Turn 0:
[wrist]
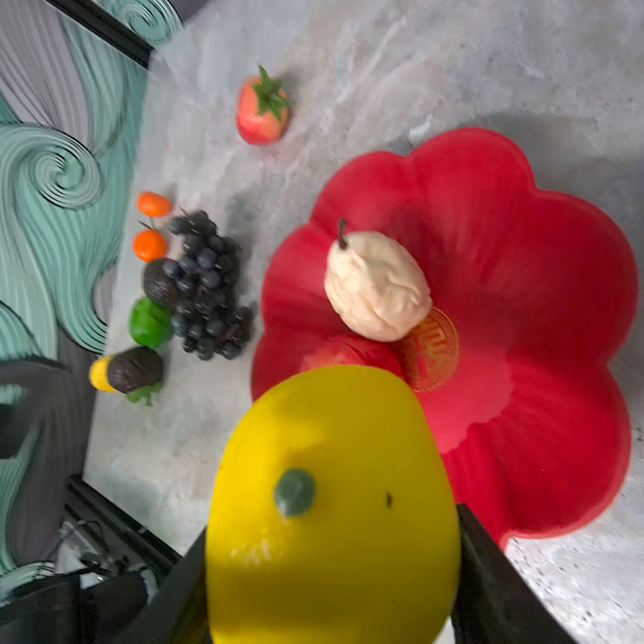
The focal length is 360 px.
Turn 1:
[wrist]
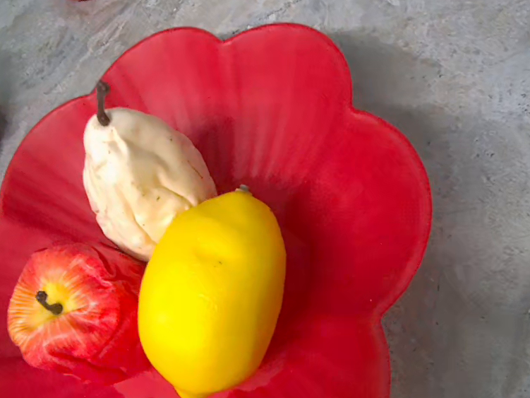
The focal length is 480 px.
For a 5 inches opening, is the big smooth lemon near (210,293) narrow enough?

Yep

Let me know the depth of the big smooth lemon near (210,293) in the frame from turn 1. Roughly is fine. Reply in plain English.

Roughly 8 inches.

